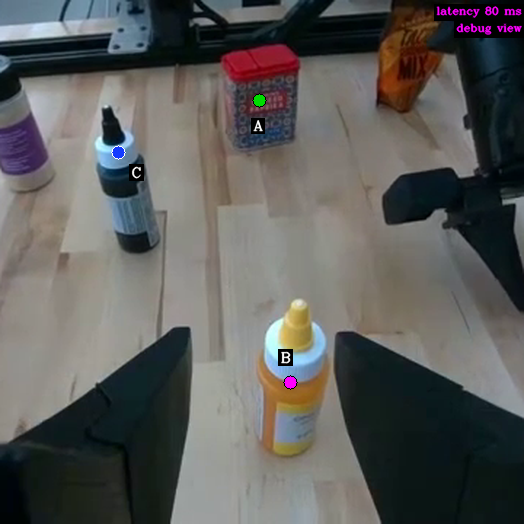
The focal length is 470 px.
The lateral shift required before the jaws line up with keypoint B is 2.0 cm right.
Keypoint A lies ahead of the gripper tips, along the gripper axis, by 36.7 cm.
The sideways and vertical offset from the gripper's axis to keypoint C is 8.0 cm left and 2.0 cm up.
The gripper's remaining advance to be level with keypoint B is 8.3 cm.
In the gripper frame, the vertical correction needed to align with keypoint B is 6.4 cm down.
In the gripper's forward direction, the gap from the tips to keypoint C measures 22.9 cm.
